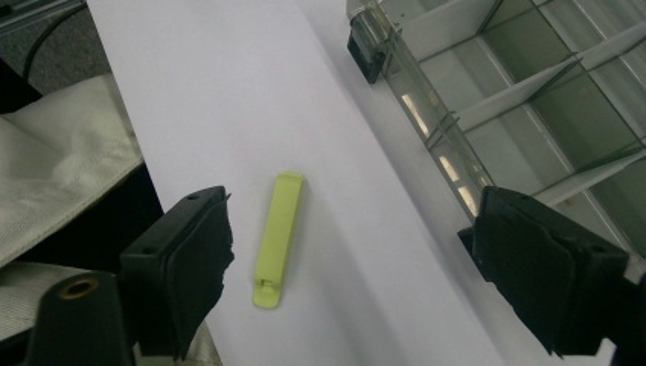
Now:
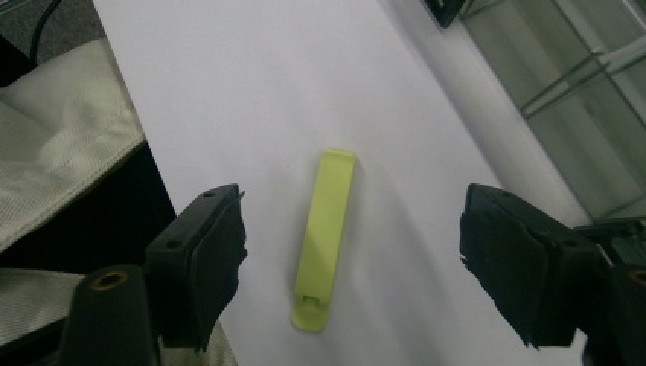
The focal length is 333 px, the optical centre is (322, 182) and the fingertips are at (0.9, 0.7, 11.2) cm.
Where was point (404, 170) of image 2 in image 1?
[340, 188]
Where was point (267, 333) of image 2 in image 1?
[234, 310]
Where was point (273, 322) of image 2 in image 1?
[238, 301]
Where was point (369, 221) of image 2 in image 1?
[313, 227]
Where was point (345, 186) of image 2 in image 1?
[294, 200]
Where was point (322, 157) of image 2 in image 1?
[278, 178]
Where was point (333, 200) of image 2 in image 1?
[284, 209]
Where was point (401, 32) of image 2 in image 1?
[341, 85]
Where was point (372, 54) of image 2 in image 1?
[319, 100]
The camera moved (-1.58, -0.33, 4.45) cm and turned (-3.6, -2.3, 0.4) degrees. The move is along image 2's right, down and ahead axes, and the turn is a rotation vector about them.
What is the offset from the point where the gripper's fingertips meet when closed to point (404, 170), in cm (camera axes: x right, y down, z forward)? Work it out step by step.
Match in image 1: (340, 188)
Lens distortion: small
Corrected for the turn = (340, 188) rotated by (3.6, 2.3, -0.4) degrees = (353, 167)
Disparity in x = 353 - 404 = -51 px
Pixels from centre = 353 - 322 = 31 px
Depth = (focal length * move right - pixels from centre * move ahead) / disparity = (333 * (-1.58) - 31 * 4.45) / (-51) = (-526.14 - 137.95) / (-51) = -664.09 / (-51) = 13.0 cm
Right of the camera = (x - centre x) * depth / focal length = (404 - 322) * 13.0 / 333 = 3.2 cm
Down from the camera = (y - centre y) * depth / focal length = (170 - 182) * 13.0 / 333 = -0.5 cm
Offset = (right, down, depth) - fingertips = (3.2, -0.5, 13.0) - (0.9, 0.7, 11.2) = (2.3, -1.2, 1.8) cm
Between the fingers? no
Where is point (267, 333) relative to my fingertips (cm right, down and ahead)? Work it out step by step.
Match in image 1: (234, 310)
Lens distortion: small
Corrected for the turn = (234, 310) rotated by (3.6, 2.3, -0.4) degrees = (251, 286)
Disparity in y = 286 - 333 = -47 px
Pixels from centre = 286 - 182 = 104 px
Depth = (focal length * move down - pixels from centre * move ahead) / disparity = (333 * (-0.33) - 104 * 4.45) / (-47) = (-109.89 - 462.8) / (-47) = -572.69 / (-47) = 12.2 cm
Right of the camera = (x - centre x) * depth / focal length = (267 - 322) * 12.2 / 333 = -2.0 cm
Down from the camera = (y - centre y) * depth / focal length = (333 - 182) * 12.2 / 333 = 5.5 cm
Offset = (right, down, depth) - fingertips = (-2.0, 5.5, 12.2) - (0.9, 0.7, 11.2) = (-2.9, 4.8, 1.0) cm
Between the fingers? no
